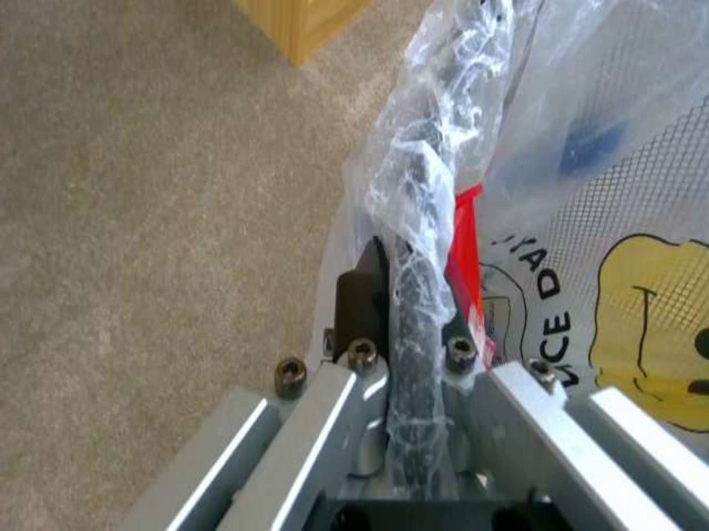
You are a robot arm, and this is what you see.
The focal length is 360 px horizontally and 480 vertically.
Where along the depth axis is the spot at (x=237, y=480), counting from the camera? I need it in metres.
0.076m

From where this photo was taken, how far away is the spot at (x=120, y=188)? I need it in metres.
0.492m

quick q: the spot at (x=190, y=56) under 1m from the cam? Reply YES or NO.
YES

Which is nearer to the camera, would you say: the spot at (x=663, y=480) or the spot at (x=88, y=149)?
the spot at (x=663, y=480)

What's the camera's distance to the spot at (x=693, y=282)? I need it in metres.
0.196m

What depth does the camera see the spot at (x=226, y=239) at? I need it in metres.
0.502m

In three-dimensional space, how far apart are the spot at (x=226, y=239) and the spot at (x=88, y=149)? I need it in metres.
0.216m

